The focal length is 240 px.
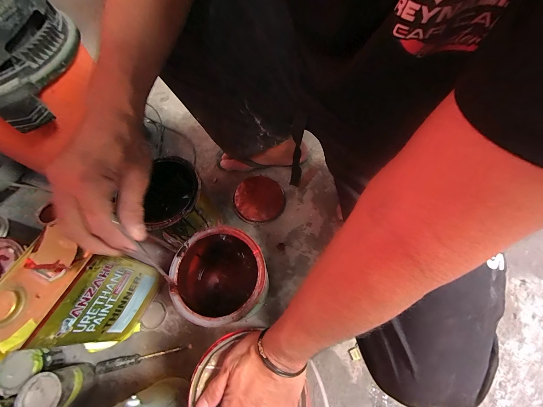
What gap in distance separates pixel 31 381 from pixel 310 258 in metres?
0.570

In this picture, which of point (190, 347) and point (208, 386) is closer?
point (208, 386)

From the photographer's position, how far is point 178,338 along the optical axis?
53.0 cm

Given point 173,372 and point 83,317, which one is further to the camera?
point 173,372

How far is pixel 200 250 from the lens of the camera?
500 mm

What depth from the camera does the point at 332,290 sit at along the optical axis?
18.2cm

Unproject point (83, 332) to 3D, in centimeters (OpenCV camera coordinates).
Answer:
(-30.7, 21.0, 38.8)

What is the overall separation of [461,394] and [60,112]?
0.750 meters

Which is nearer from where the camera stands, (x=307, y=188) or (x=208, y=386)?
(x=208, y=386)

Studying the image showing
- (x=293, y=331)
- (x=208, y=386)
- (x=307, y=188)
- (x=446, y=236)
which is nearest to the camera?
(x=446, y=236)

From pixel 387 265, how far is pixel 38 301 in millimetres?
449

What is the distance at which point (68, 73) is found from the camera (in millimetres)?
457

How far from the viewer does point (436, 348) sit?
0.818 feet

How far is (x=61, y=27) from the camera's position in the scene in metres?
0.443

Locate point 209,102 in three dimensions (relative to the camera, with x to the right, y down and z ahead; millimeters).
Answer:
(-133, -215, 507)

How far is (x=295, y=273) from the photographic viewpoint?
0.586m

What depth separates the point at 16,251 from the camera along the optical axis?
40.9cm

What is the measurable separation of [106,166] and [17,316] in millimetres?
281

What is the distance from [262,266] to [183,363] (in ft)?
1.010

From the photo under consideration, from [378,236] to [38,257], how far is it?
1.506 feet

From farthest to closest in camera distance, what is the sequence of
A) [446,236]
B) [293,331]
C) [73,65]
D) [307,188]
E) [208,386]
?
[307,188] > [73,65] > [208,386] > [293,331] > [446,236]

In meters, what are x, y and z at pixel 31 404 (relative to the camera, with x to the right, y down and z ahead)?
(-0.399, 0.334, 0.394)

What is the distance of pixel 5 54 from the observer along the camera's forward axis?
0.370 meters
